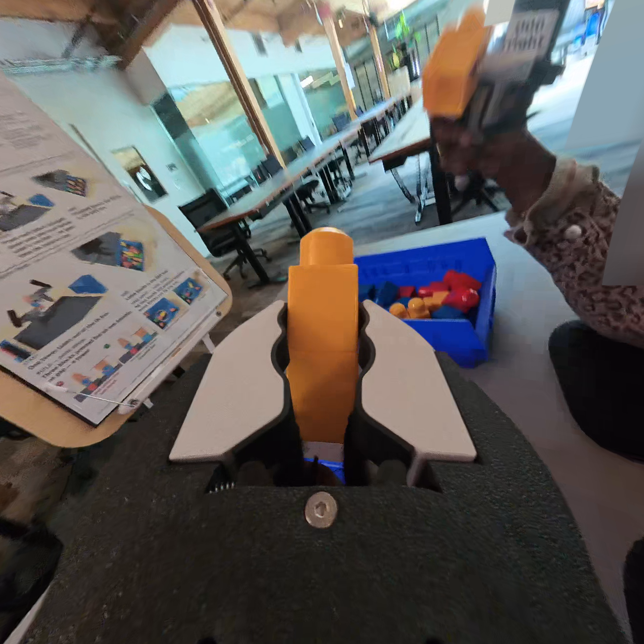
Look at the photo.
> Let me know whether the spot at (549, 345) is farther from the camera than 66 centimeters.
no
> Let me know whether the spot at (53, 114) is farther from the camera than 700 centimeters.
no
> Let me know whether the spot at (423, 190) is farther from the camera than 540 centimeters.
no
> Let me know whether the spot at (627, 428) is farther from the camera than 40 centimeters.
no
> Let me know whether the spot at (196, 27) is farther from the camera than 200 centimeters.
yes
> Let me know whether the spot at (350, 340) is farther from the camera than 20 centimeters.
no
